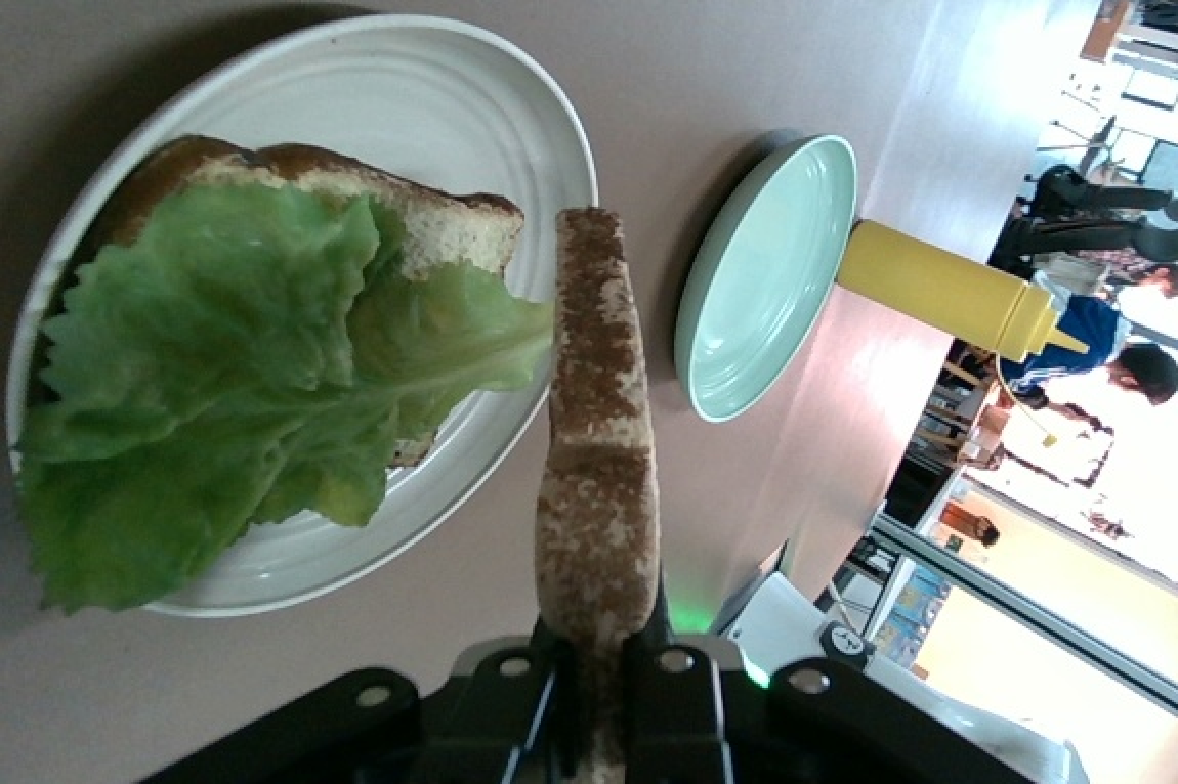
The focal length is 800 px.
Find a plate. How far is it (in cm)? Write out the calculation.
Location: (767, 263)
Endpoints: (695, 408), (831, 136)
Size in the image = √((831 − 695)² + (408 − 136)²) = 304 px
Actual size ≈ 19.0 cm
Depth = focal length × actual size ÷ size in the image = 800 × 19.0 ÷ 304 = 50.0 cm
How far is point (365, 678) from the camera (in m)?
0.11
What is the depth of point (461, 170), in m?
0.28
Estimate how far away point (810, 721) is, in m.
0.10
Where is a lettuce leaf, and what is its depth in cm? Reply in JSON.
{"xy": [248, 355], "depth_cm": 19.8}
